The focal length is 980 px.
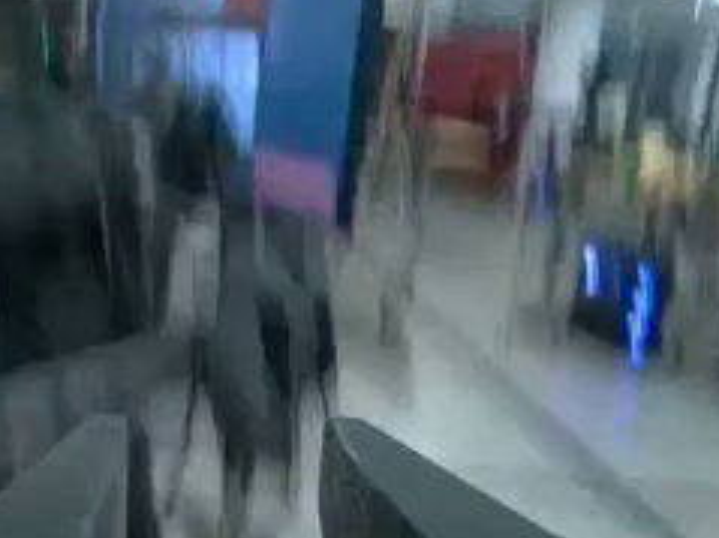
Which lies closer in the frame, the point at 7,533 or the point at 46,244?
the point at 7,533

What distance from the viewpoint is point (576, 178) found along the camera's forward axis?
551.2cm

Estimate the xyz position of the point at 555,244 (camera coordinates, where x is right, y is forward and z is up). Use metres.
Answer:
(1.001, 5.599, 0.125)

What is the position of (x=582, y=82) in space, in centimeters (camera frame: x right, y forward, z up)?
(110.2, 544.5, 96.0)

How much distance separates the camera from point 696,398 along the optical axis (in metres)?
4.72

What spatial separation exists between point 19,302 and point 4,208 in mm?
33

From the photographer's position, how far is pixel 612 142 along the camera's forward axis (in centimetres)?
547.4

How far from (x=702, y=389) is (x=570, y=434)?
1150mm

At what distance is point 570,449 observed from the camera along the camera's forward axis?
3.81 meters

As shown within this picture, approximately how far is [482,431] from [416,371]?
2.231ft

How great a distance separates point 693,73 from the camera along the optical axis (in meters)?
5.37

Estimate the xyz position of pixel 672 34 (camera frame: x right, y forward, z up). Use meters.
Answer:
(1.500, 5.338, 1.162)

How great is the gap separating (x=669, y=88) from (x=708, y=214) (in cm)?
67.4

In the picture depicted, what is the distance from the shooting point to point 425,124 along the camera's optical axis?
5.55m

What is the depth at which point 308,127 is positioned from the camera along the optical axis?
935mm

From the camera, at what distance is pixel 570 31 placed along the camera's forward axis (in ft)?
17.63

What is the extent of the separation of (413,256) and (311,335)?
17.705ft

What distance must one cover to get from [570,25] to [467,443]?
259.5 cm

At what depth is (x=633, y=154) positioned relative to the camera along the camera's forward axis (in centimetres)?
547.7
